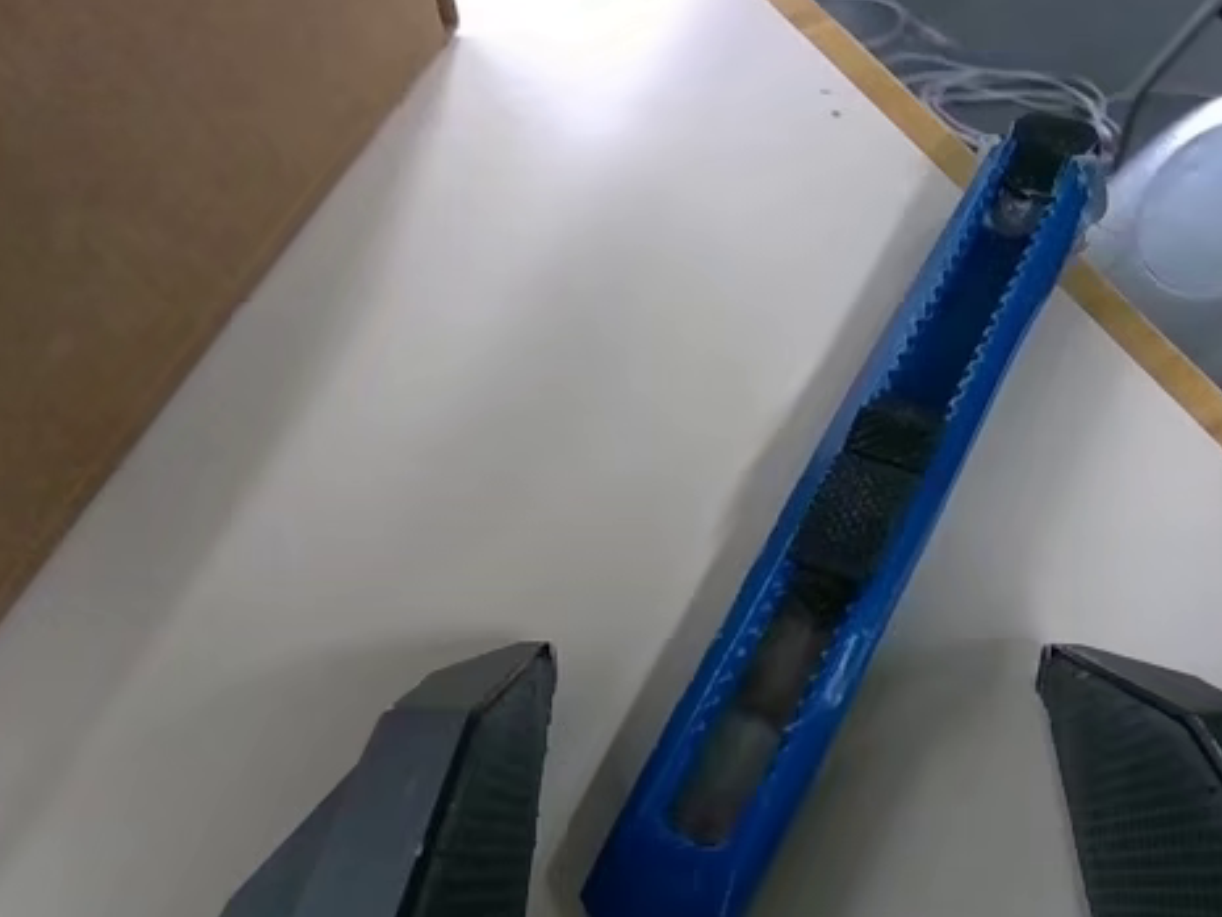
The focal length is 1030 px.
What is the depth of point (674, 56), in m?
0.141
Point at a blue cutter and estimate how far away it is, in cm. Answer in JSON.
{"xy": [710, 813], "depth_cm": 9.5}
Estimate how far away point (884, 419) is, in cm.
10.7
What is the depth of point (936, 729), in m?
0.104
